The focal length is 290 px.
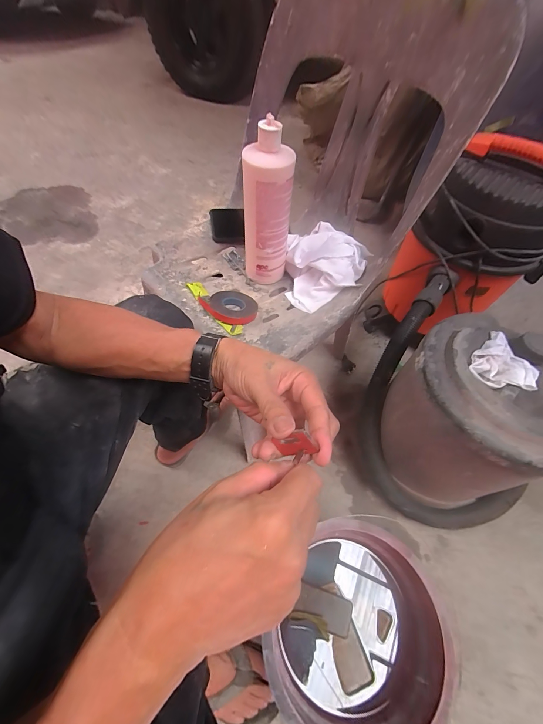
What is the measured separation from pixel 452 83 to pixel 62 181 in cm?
164.0

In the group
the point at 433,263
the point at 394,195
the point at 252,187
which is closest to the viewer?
the point at 252,187

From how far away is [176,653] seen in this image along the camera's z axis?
0.480 feet

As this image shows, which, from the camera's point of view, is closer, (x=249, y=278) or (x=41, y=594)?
(x=41, y=594)

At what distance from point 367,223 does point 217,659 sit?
4.932 feet

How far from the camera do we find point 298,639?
18.56 inches

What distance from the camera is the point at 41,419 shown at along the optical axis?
15.13 inches

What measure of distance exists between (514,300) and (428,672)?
1.164 metres

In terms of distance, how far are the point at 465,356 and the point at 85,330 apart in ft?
1.845

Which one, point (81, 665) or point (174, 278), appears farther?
point (174, 278)

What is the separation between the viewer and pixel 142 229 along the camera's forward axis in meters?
1.207

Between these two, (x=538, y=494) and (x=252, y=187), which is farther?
(x=538, y=494)

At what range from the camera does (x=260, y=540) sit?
0.501 ft

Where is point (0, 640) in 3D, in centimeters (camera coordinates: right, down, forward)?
(-25.1, 25.9, 27.1)

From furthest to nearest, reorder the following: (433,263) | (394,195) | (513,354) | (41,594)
(394,195) > (433,263) > (513,354) > (41,594)

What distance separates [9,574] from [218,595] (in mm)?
282

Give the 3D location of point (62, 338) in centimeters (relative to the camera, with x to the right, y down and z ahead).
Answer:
(-22.2, -2.5, 31.0)

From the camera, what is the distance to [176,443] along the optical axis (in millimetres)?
629

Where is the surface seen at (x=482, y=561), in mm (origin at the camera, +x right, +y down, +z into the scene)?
(470, 445, 651)

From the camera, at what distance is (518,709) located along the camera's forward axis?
1.732 feet

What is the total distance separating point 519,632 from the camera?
1.920 ft

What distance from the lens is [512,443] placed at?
41.7cm

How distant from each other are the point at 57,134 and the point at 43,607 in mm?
2125
